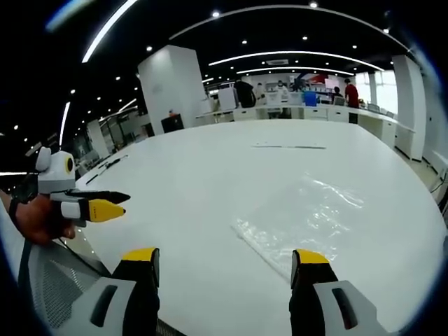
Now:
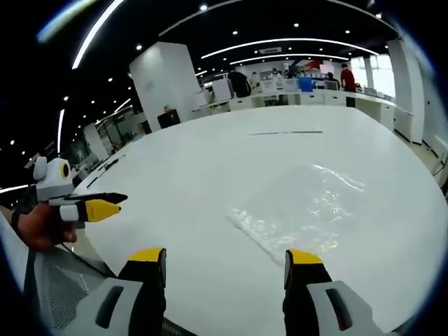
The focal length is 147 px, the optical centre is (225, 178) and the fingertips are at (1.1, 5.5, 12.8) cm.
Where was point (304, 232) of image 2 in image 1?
[304, 245]
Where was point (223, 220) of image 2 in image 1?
[226, 230]
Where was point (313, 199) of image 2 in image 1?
[314, 214]
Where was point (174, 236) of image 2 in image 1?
[175, 240]
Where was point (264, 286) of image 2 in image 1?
[265, 295]
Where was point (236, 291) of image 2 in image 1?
[238, 298]
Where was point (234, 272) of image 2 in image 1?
[235, 280]
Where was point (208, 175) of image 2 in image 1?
[211, 183]
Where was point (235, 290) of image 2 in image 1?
[236, 298]
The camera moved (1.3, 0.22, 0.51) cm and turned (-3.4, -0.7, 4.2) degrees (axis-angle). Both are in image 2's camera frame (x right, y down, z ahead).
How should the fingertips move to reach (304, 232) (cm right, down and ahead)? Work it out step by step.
Same point in image 1: (304, 245)
Lens distortion: too large to triangulate
Depth ≈ 17.6 cm
Right of the camera ≈ 11.1 cm
Down from the camera ≈ 7.7 cm
From the fingertips = (right, down, depth) - fingertips = (11.1, 7.7, 17.6) - (1.1, 5.5, 12.8) = (10.0, 2.2, 4.8) cm
If I closed now, would that point be between the fingertips? no
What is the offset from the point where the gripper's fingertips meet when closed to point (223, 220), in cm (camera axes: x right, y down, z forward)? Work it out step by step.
Same point in image 1: (226, 230)
Lens distortion: small
Corrected for the turn = (226, 230) rotated by (3.4, 0.7, -4.2) degrees = (231, 220)
Parallax in x = 231 - 223 = 8 px, too small to triangulate
Depth ≈ 23.8 cm
Right of the camera ≈ -0.2 cm
Down from the camera ≈ 7.0 cm
From the fingertips = (right, down, depth) - fingertips = (-0.2, 7.0, 23.8) - (1.1, 5.5, 12.8) = (-1.3, 1.5, 11.0) cm
If I closed now, would that point be between the fingertips? no
